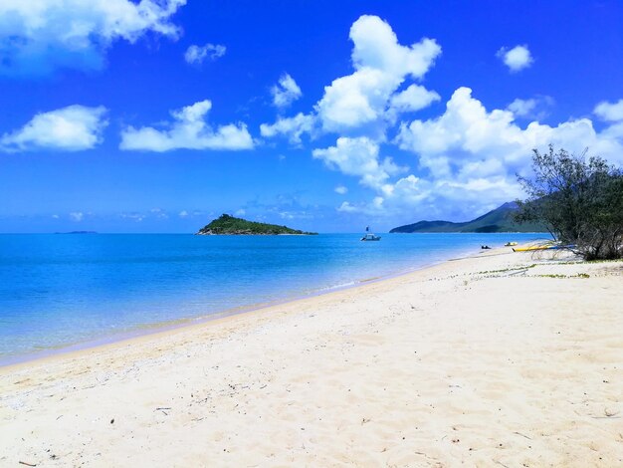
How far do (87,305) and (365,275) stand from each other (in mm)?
21145

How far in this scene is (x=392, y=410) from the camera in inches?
227

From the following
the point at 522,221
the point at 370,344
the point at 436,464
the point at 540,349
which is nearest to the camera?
the point at 436,464

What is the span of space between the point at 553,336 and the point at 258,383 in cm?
623

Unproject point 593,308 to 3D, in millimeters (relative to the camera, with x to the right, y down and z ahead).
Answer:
(7387, 1941, 10406)

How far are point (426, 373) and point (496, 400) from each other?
4.63ft

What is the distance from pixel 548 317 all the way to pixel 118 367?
1113 cm

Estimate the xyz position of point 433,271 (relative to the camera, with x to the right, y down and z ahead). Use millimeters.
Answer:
(10343, 3166, 33719)

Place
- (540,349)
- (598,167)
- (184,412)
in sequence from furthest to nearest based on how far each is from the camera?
(598,167), (540,349), (184,412)

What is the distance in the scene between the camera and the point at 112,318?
61.5 feet

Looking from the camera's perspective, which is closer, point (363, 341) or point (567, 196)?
point (363, 341)

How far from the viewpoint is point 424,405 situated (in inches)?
228

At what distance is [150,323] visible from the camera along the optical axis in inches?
691

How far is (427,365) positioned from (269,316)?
1048cm

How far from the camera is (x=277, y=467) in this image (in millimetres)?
4656

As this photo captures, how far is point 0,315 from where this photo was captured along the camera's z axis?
1959cm

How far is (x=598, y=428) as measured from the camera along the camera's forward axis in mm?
4641

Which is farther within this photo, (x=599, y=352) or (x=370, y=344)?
(x=370, y=344)

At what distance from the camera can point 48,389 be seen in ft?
29.6

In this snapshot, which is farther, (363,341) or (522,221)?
(522,221)

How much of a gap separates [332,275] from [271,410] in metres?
28.6

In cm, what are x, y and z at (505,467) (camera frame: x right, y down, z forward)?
(204, 246, 419)

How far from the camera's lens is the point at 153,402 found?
7035 mm
